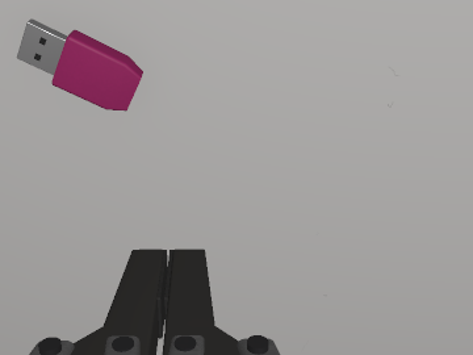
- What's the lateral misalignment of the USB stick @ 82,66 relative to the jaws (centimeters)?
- left by 2.6 centimeters
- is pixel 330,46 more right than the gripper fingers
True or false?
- true
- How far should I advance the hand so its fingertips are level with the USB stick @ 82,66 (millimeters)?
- 25 millimeters
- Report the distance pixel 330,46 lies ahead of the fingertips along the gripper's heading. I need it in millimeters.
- 34 millimeters
